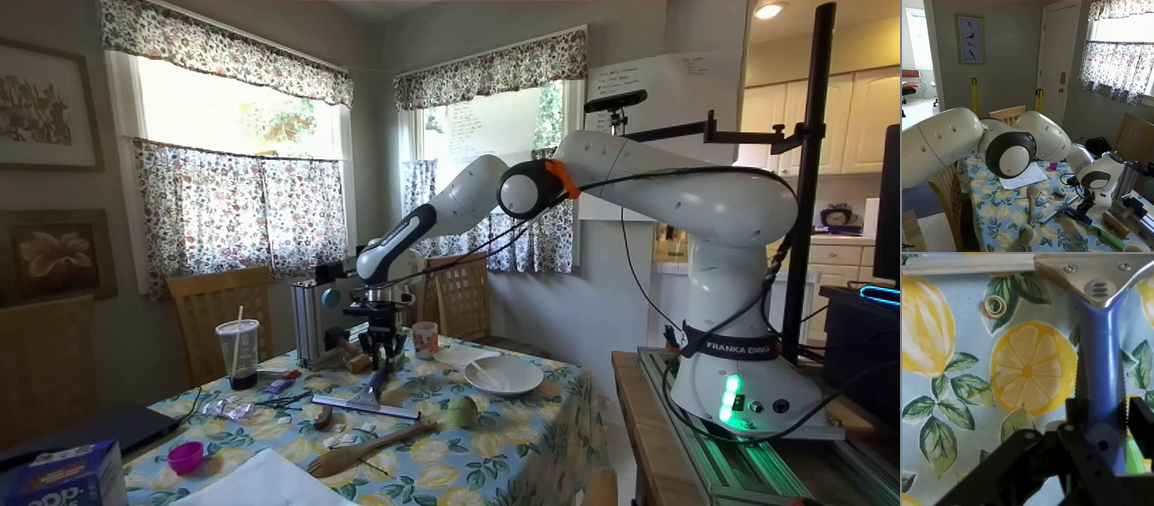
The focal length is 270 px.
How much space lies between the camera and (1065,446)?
108 millimetres

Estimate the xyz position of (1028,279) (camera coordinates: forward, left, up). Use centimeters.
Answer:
(21.3, -0.1, 8.0)

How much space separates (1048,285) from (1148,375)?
10.9cm

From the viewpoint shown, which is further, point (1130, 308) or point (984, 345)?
point (984, 345)

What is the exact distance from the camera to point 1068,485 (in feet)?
0.358

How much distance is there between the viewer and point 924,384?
0.238 metres

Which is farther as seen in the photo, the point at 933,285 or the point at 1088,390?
the point at 933,285

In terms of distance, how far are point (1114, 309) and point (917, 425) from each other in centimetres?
19.2

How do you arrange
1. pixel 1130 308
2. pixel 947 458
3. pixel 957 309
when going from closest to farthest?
pixel 1130 308, pixel 957 309, pixel 947 458

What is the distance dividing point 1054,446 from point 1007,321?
13.1cm

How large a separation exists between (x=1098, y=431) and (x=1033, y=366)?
8.7 cm

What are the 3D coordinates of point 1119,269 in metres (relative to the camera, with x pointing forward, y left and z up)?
(0.160, -0.057, 0.069)

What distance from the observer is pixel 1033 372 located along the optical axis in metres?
0.222

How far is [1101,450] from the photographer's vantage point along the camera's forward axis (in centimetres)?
15.7

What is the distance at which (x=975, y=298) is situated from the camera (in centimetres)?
22.1

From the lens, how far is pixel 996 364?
0.743 feet

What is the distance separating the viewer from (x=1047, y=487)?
0.235m

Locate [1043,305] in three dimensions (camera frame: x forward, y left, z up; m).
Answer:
(0.214, -0.013, 0.060)

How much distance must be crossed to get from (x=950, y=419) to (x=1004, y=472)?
0.507 ft

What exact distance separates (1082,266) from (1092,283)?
1.9 centimetres

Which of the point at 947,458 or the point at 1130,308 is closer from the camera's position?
the point at 1130,308

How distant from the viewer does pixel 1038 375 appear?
0.222m

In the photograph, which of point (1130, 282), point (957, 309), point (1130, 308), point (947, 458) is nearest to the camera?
point (1130, 282)
